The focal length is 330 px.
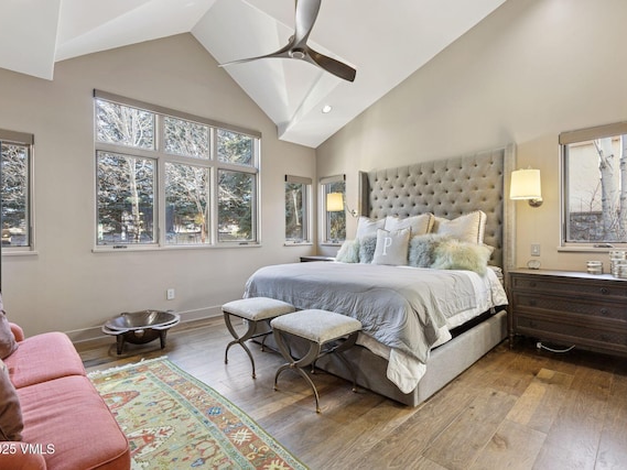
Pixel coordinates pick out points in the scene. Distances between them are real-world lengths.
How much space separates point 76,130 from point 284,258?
10.1 feet

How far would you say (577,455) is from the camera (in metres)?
1.63

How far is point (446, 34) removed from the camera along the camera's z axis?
3.86 meters

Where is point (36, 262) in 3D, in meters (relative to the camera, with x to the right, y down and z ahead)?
(-2.62, 0.26, 3.29)

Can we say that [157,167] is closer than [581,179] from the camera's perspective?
No

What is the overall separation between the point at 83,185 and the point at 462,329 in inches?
157

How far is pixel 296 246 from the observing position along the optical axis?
5.54 m

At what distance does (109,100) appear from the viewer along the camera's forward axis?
3.69m

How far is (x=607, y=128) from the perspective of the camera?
113 inches

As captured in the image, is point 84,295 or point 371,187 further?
point 371,187

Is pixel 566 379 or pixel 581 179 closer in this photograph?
pixel 566 379

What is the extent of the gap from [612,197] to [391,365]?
2747mm

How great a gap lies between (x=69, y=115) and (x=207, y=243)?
1998 millimetres

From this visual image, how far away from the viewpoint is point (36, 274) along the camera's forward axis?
10.8 feet

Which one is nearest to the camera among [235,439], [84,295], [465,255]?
[235,439]

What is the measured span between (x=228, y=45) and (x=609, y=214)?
4.59 m

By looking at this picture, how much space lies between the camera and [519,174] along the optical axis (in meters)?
3.24

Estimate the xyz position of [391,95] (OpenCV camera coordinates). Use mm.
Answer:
(1113, -1978, 4656)

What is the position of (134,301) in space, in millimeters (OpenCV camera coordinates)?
(-2016, 750, 3873)

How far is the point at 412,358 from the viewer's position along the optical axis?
2.09 meters

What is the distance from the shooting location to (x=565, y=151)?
322 centimetres

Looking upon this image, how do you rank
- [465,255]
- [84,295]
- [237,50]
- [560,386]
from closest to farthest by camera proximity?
1. [560,386]
2. [465,255]
3. [84,295]
4. [237,50]

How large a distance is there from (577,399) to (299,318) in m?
1.97
